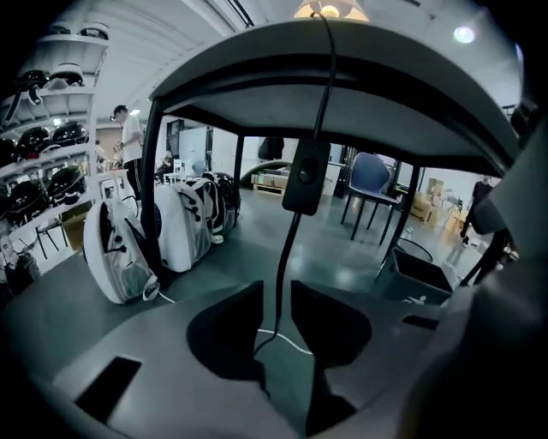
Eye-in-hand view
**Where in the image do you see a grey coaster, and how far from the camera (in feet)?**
This photo doesn't show any grey coaster.

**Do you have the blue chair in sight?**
yes

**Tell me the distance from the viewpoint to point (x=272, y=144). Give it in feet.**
~8.8 feet

